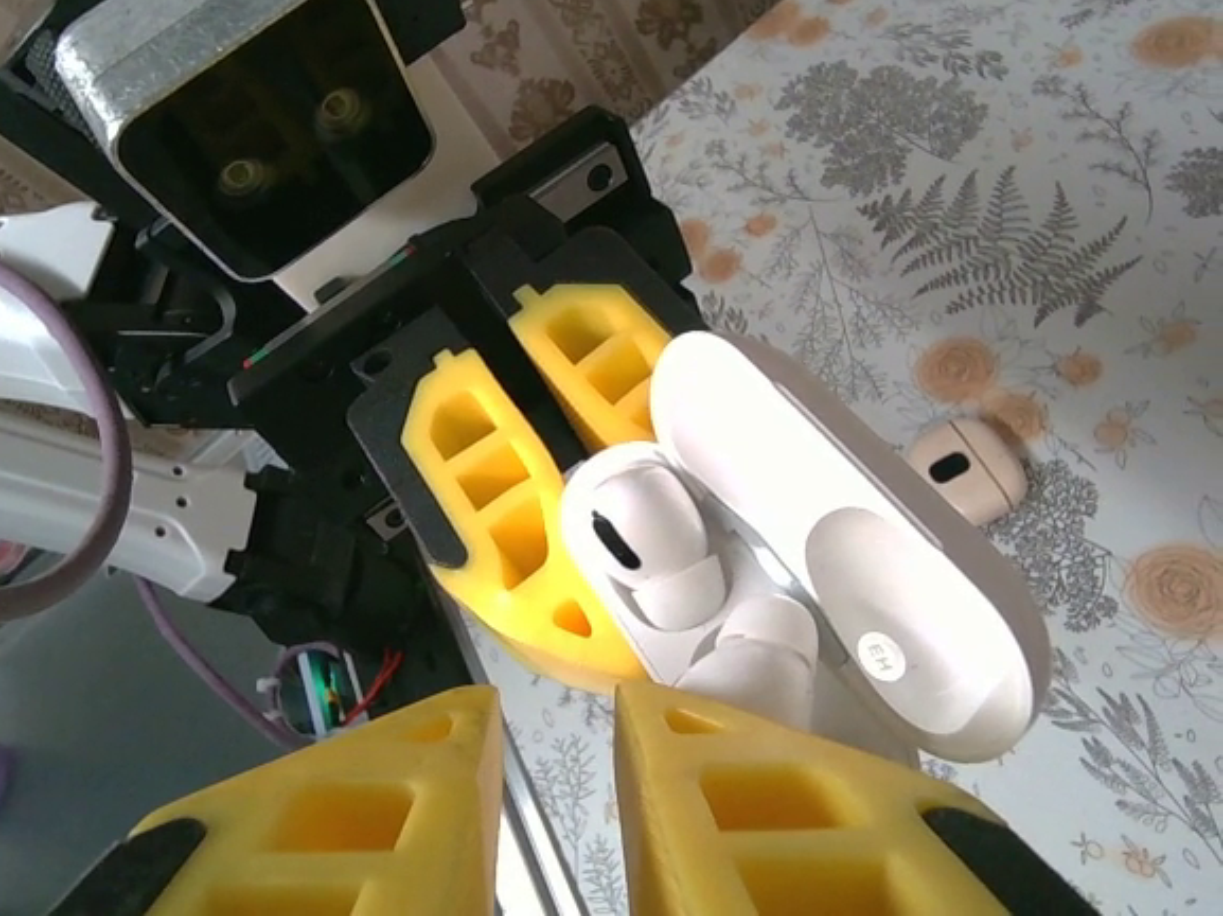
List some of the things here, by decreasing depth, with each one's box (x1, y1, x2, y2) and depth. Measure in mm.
1. white wireless earbud: [562, 443, 727, 630], 103 mm
2. white wireless earbud: [676, 596, 818, 729], 92 mm

